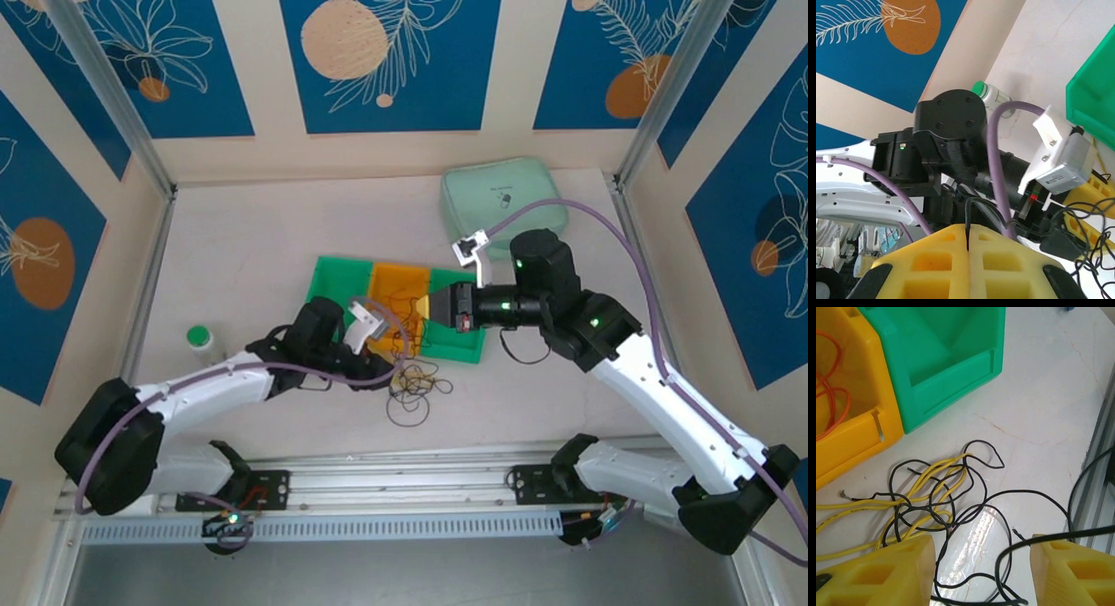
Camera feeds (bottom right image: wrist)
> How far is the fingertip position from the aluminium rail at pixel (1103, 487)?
27.2 cm
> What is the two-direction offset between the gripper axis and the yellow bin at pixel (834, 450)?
Left by 7.9 cm, then up by 1.8 cm
